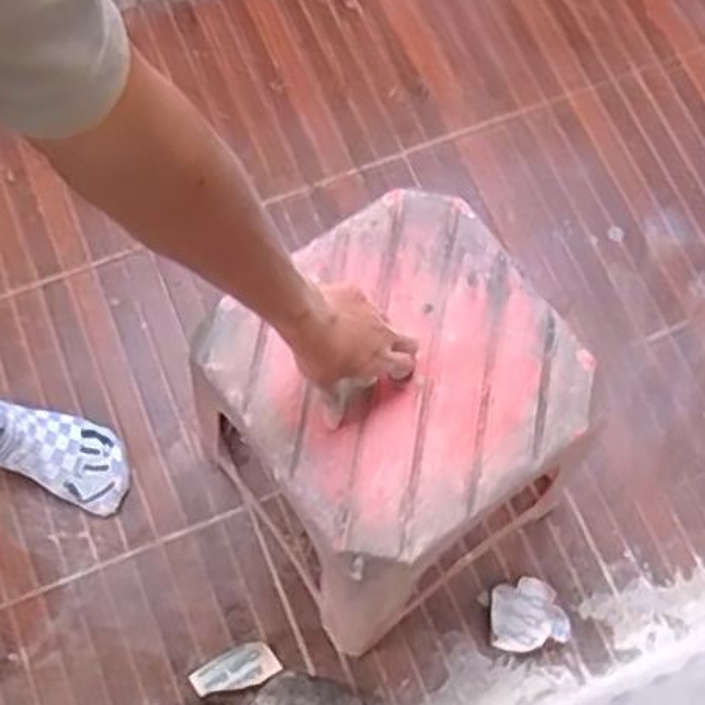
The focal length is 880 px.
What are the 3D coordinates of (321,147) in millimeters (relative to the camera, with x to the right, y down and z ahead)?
(-46, -305, 1316)

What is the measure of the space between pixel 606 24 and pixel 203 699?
115.4 cm

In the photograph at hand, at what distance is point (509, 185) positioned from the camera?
4.283 feet

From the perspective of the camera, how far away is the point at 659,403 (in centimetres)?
120.5

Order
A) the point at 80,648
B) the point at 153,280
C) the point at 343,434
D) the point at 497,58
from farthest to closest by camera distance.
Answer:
1. the point at 497,58
2. the point at 153,280
3. the point at 80,648
4. the point at 343,434

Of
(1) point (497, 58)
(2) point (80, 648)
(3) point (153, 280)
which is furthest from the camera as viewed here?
(1) point (497, 58)

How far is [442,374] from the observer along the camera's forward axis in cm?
74.7

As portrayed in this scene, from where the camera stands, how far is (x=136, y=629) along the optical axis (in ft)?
3.63

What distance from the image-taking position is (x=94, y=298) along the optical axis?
1236 mm

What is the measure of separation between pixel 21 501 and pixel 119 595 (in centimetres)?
17.7

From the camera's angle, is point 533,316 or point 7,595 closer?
point 533,316

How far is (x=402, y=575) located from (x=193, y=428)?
554 mm

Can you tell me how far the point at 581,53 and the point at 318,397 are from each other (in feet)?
2.95

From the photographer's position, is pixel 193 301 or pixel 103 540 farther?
pixel 193 301

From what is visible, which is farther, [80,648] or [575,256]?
[575,256]

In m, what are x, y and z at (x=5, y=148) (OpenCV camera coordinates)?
(-0.486, -0.286, 1.260)

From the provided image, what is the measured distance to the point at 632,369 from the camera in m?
1.22

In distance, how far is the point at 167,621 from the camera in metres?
1.11

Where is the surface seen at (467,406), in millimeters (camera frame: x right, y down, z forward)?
(97, 46, 740)

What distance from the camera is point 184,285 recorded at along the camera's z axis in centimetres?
125.1

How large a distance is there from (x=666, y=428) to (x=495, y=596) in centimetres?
33.5

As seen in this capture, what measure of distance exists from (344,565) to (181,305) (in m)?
0.64

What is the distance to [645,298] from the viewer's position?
1.25 metres
